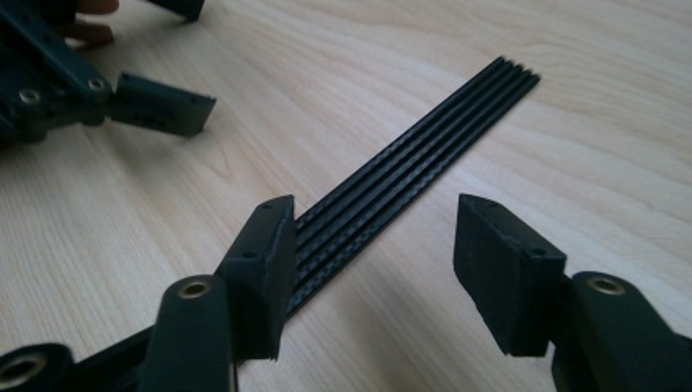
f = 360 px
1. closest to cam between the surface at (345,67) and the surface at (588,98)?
the surface at (588,98)
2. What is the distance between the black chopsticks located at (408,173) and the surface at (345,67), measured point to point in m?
~0.074 metres
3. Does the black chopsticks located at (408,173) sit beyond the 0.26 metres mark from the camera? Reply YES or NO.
NO
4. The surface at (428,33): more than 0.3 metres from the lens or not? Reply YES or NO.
NO
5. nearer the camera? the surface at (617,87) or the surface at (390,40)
the surface at (617,87)
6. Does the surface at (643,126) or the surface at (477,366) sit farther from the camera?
the surface at (643,126)
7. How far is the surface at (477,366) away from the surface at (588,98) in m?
~0.126 metres
